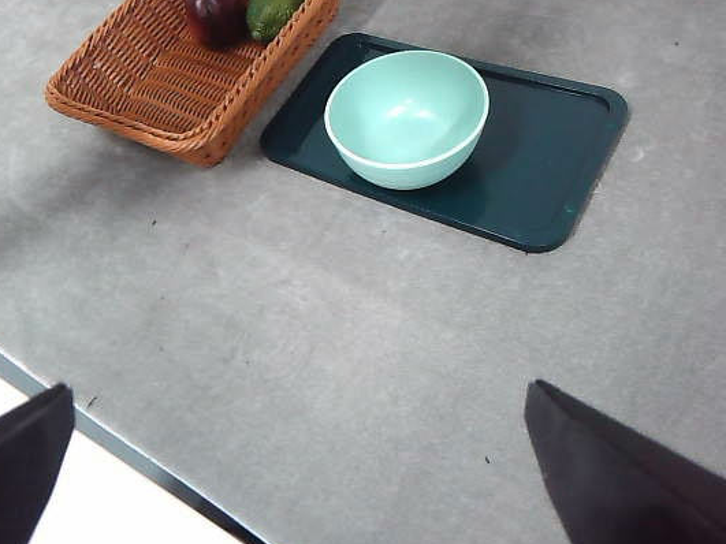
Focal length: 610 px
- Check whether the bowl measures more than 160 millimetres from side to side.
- No
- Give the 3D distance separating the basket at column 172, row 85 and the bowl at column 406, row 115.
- 236 millimetres
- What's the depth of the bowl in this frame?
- 508 millimetres
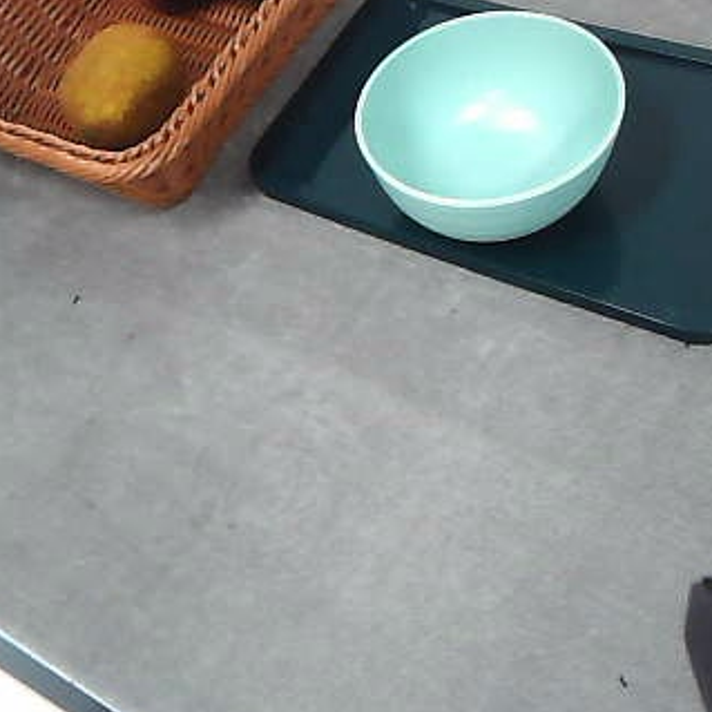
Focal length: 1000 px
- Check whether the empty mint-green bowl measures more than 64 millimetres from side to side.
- Yes
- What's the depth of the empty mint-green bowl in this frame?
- 506 millimetres
